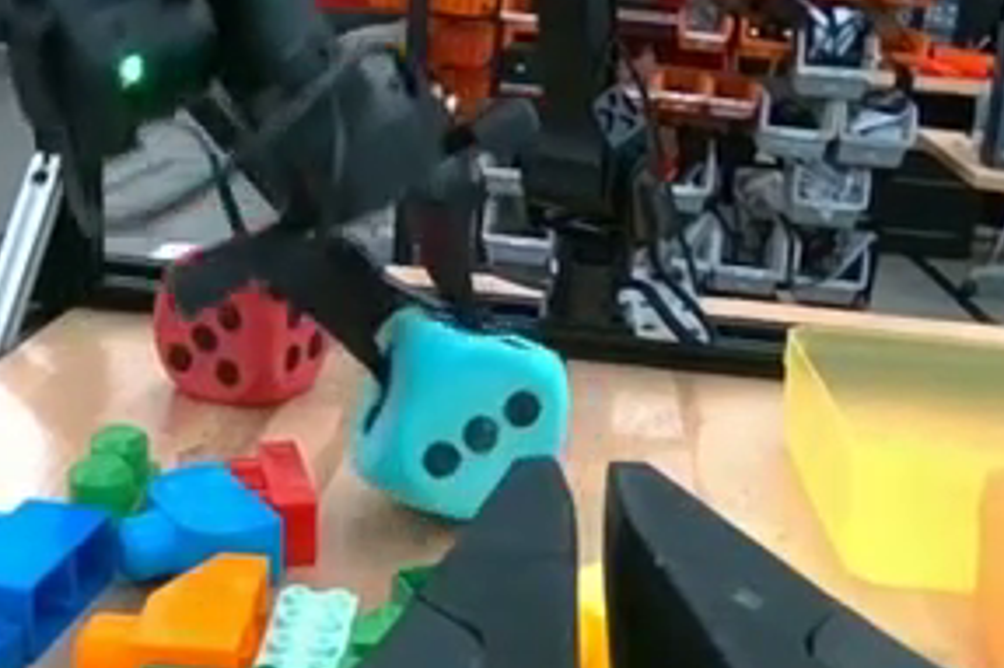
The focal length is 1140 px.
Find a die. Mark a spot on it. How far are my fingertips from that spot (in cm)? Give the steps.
Where the fingertips would meet: at (599, 506), depth ≈ 10.9 cm
Die: at (456, 410), depth ≈ 51.2 cm
Forward = object depth - fingertip depth = 51.2 - 10.9 = 40.3 cm
Right of the fingertips ≈ -2.5 cm
Down from the fingertips ≈ 2.5 cm
Total distance = √(forward² + right² + down²) = √(40.3² + (-2.5)² + 2.5²) = 40.5 cm
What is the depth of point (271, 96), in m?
0.463
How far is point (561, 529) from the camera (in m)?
0.088
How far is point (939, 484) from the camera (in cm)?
48.8
